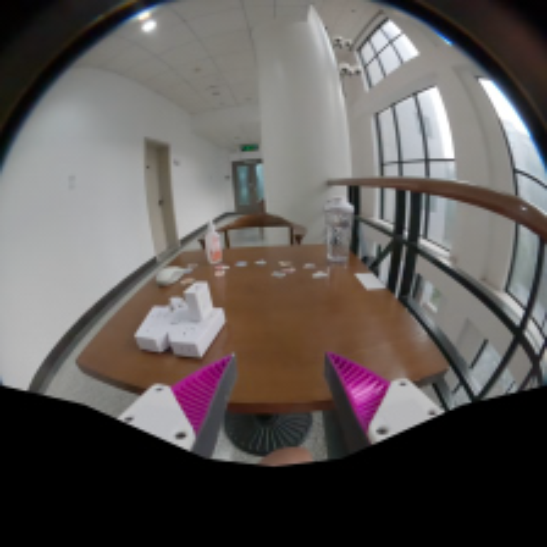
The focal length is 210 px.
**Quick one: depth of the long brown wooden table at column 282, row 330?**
14.7 in or so.

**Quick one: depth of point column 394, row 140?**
172.9 in or so.

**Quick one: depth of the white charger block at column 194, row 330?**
12.7 in or so.

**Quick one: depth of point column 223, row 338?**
14.1 in or so.

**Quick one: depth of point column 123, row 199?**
82.7 in or so.

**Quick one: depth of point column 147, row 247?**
108.0 in or so.

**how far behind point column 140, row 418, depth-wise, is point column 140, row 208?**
96.4 in farther.

